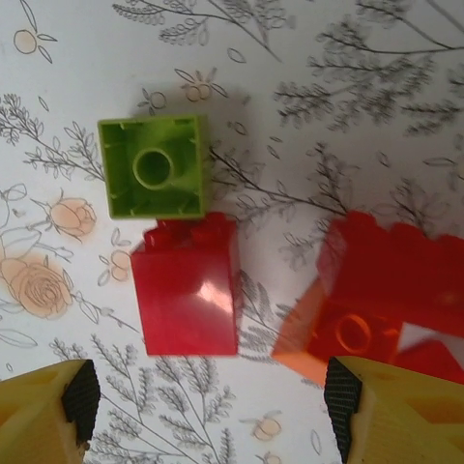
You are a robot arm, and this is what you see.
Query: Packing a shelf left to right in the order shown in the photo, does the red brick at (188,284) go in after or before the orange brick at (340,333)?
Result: before
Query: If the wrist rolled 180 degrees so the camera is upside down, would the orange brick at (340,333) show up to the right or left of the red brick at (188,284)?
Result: left
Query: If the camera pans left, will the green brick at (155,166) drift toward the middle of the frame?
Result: yes
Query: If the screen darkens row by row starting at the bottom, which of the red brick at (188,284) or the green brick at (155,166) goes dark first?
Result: the red brick
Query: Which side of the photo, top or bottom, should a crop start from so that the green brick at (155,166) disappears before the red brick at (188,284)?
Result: top
